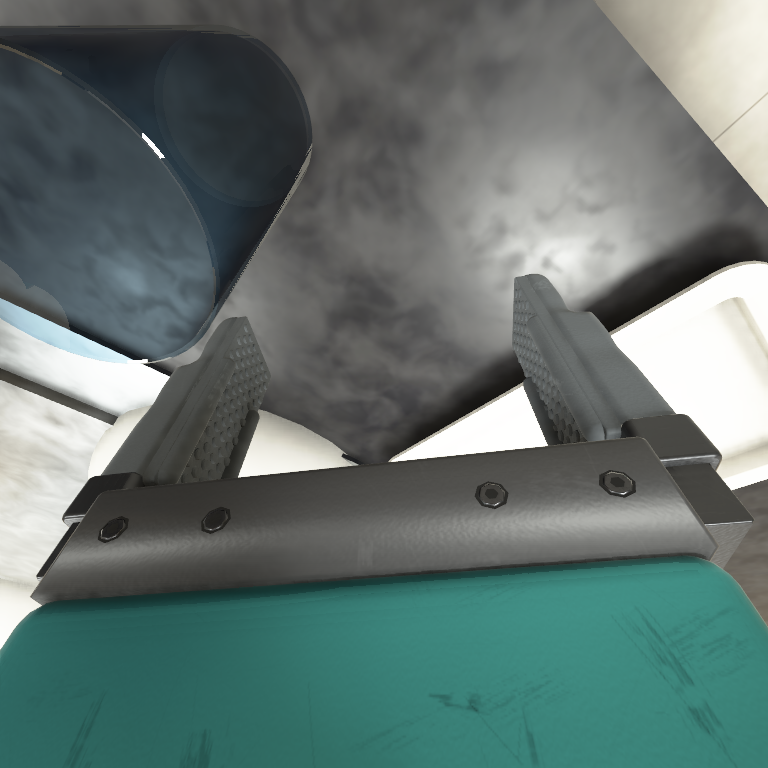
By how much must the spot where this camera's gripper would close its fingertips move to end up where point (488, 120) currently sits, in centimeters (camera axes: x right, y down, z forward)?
(6.3, -13.7, 9.2)

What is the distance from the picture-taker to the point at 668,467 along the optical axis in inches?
2.80

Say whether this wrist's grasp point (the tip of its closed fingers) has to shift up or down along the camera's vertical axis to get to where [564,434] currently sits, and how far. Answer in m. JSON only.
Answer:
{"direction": "down", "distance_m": 0.033}

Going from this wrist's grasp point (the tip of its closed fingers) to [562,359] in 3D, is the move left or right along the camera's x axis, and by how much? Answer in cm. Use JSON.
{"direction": "right", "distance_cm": 4.4}

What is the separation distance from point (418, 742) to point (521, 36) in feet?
0.95

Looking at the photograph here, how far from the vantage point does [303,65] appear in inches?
9.18

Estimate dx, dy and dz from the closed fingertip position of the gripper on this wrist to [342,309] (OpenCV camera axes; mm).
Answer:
(-34, -42, 190)

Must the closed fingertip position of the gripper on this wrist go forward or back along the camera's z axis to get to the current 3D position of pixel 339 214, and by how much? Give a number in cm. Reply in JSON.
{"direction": "forward", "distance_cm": 13.7}

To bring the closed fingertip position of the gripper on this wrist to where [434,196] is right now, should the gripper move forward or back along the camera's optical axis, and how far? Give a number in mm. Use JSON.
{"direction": "forward", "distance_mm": 123}

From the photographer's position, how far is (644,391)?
3.37 inches

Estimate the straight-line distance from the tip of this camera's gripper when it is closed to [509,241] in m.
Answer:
0.18

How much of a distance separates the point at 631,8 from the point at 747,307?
1.00 metres

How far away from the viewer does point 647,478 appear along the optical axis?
0.192 ft

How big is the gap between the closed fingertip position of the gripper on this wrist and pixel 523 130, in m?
0.18

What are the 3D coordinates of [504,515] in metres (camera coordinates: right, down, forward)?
(0.017, 0.019, 0.058)

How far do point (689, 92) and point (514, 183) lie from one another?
1.10 m

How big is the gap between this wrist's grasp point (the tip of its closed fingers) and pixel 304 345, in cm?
23.1

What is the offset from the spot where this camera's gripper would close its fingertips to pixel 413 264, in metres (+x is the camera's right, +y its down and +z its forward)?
(0.023, -0.071, 0.158)

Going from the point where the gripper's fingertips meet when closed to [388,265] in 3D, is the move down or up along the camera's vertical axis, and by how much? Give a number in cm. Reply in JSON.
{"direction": "up", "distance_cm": 7.0}

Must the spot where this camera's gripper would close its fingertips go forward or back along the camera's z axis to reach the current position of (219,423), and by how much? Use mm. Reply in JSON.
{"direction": "back", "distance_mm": 33}
